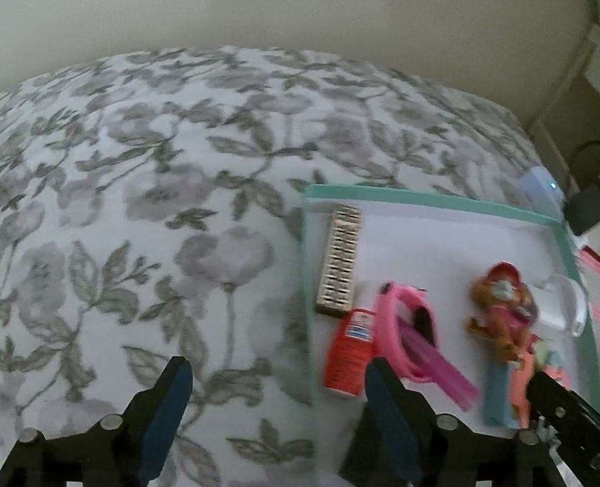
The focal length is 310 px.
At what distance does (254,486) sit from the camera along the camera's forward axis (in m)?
0.136

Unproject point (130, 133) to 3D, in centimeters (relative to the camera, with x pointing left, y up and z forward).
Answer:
(16.3, 11.5, 25.7)

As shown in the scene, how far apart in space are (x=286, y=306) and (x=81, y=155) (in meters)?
0.253

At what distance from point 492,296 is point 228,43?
1.592 feet

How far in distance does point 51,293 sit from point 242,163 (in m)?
0.188

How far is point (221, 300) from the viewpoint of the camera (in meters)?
0.192

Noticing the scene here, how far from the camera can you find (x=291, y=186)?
245 millimetres

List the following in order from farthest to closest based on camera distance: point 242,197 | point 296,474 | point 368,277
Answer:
point 242,197
point 368,277
point 296,474

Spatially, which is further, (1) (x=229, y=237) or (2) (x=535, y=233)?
(2) (x=535, y=233)

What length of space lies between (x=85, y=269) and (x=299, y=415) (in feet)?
0.604

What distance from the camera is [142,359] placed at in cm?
16.4

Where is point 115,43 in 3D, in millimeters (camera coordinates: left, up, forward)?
(297, 358, 368)

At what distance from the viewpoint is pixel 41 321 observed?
16.1 cm

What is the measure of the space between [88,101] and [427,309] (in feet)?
1.408

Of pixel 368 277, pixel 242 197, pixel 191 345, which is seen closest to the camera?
pixel 191 345

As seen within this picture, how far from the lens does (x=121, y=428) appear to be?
0.062 meters

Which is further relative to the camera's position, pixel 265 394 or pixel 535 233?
pixel 535 233

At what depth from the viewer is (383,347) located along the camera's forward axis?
0.537ft

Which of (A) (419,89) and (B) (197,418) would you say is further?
(A) (419,89)

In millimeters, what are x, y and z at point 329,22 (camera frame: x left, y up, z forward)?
(-52, 341, 378)

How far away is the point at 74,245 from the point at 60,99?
27.8 centimetres

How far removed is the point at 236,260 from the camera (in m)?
0.207

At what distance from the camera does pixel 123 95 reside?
11.66 inches
